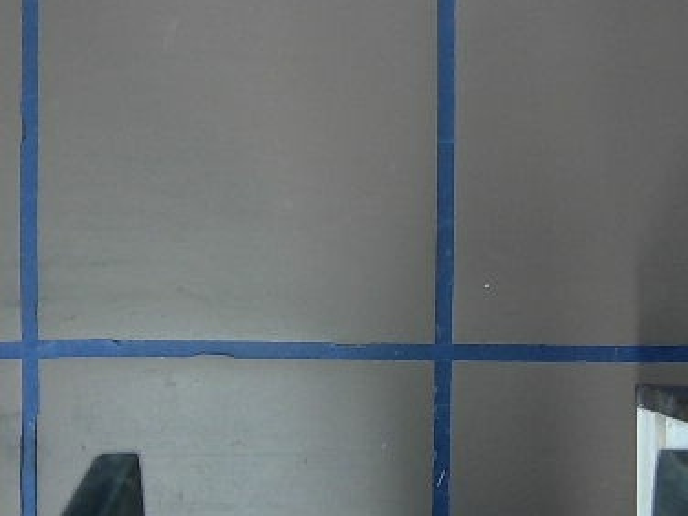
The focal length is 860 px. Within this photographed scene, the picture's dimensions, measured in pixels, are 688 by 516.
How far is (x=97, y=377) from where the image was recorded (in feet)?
1.617

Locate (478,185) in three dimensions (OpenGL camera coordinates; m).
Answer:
(0.077, 0.041, -0.489)

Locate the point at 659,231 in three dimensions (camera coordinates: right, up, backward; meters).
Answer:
(0.180, 0.015, -0.489)

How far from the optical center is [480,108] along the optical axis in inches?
19.22

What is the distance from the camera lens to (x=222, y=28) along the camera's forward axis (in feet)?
1.602

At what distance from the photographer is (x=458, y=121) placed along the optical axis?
488mm

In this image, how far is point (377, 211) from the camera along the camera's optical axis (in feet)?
1.607

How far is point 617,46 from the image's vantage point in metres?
0.487

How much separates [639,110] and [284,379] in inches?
10.00

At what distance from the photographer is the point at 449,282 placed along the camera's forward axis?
49.0cm

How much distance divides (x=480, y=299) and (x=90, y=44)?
0.267 metres

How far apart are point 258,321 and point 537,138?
0.624ft

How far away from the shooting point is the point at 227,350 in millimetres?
491

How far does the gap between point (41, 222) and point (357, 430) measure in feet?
0.716

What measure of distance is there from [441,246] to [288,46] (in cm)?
14.4

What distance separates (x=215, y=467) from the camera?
0.493 meters

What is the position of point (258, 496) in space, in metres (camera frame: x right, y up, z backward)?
(-0.049, -0.138, -0.493)

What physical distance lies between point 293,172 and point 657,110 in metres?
0.210
